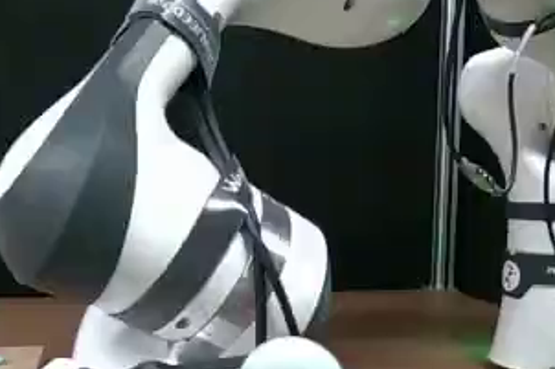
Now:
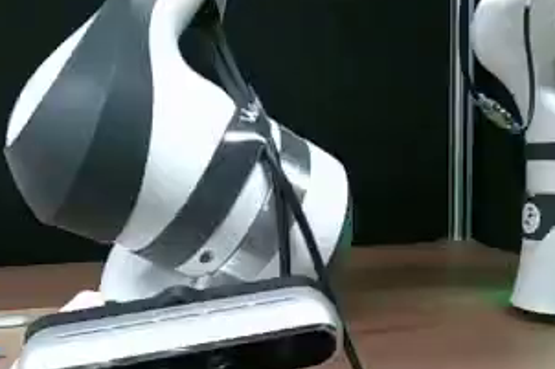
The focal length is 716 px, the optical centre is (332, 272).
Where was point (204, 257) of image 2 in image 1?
[181, 324]
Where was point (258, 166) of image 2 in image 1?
[238, 235]
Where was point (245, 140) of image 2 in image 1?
[226, 209]
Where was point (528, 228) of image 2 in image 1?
[508, 286]
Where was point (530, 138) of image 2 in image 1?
[512, 198]
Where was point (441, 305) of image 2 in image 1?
[420, 358]
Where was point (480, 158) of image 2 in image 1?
[464, 208]
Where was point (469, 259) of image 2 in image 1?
[450, 311]
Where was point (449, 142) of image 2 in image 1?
[434, 191]
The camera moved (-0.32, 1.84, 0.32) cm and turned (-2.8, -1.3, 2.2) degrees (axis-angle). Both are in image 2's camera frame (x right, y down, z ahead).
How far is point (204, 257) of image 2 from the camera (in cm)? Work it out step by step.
Same point in image 1: (181, 324)
Lens distortion: small
With the camera's turn undone = (181, 324) rotated by (2.8, 1.3, -2.2) degrees = (200, 294)
Shift in y = 294 - 257 = 37 px
Pixels from centre = 294 - 272 = 22 px
Depth = (focal length × move down - pixels from centre × move ahead) / shift = (716 × 1.84 - 22 × 0.32) / 37 = (1317.44 - 7.04) / 37 = 1310.4 / 37 = 35.4 cm
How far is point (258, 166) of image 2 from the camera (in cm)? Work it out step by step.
Same point in image 1: (238, 235)
Lens distortion: small
With the camera's turn undone = (238, 235) rotated by (2.8, 1.3, -2.2) degrees = (252, 203)
Shift in y = 203 - 166 = 37 px
Pixels from centre = 203 - 272 = -69 px
Depth = (focal length × move down - pixels from centre × move ahead) / shift = (716 × 1.84 - (-69) × 0.32) / 37 = (1317.44 - (-22.08)) / 37 = 1339.52 / 37 = 36.2 cm
